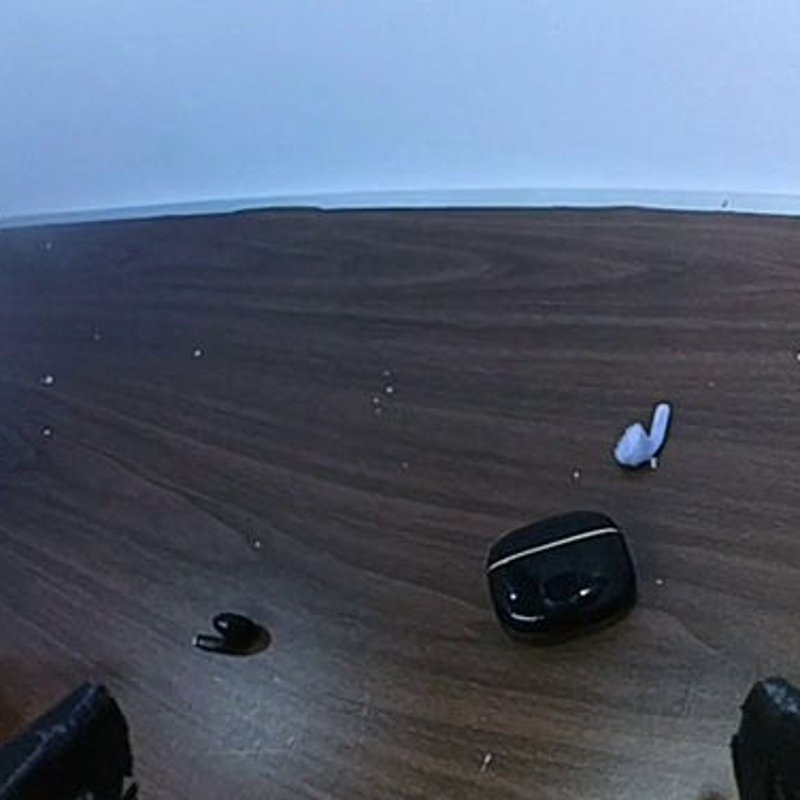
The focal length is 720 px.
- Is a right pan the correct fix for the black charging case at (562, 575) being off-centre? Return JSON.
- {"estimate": "yes"}
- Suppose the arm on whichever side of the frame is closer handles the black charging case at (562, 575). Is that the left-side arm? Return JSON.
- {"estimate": "no"}
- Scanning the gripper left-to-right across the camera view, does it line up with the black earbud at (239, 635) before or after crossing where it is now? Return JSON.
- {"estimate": "before"}
